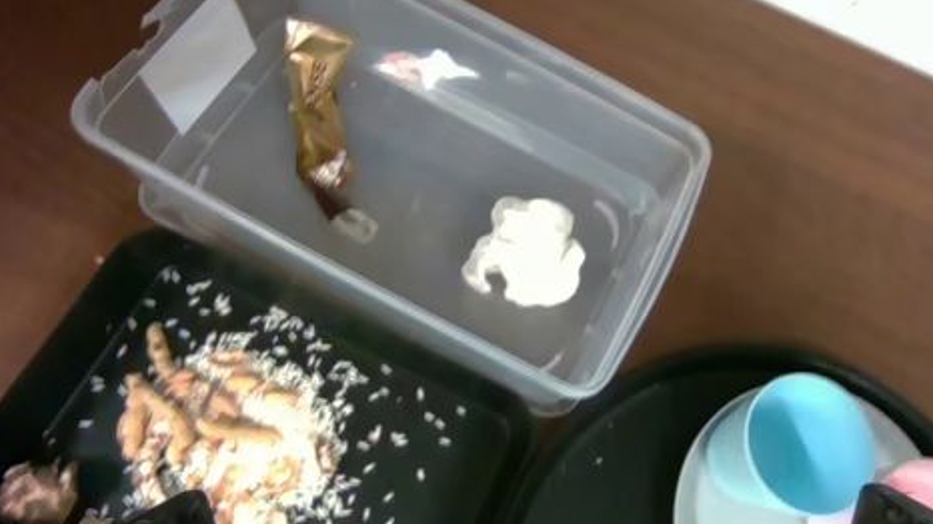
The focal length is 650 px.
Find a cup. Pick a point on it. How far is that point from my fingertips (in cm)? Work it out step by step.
Where the fingertips would meet: pixel (533, 523), depth: about 9.5 cm
Cup: pixel (789, 453), depth: about 37.8 cm
Ahead = object depth - fingertip depth = 37.8 - 9.5 = 28.3 cm
Right of the fingertips: about 14.7 cm
Down from the fingertips: about 5.9 cm
Straight-line distance = sqrt(ahead^2 + right^2 + down^2) = sqrt(28.3^2 + 14.7^2 + 5.9^2) = 32.4 cm
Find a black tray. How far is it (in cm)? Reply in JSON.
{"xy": [51, 421], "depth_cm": 37.7}
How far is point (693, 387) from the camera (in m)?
0.448
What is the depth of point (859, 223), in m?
0.521
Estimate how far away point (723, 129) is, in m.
0.530
